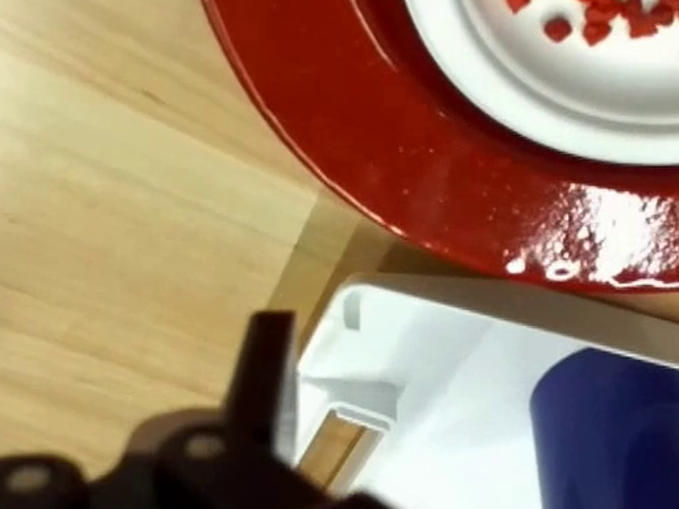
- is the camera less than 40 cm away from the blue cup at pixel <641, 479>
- Yep.
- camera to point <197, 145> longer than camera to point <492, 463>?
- Nope.
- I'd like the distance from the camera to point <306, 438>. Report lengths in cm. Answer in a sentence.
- From the lens, point <306, 438> is about 37.5 cm away.
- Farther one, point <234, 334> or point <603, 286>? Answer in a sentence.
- Depth comparison of point <234, 334> and point <603, 286>: the farther is point <234, 334>.
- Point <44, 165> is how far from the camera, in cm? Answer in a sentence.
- The photo places point <44, 165> at a depth of 29.1 cm.
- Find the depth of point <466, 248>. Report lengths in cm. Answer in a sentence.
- The distance from the camera to point <466, 248> comes out to 28.6 cm.
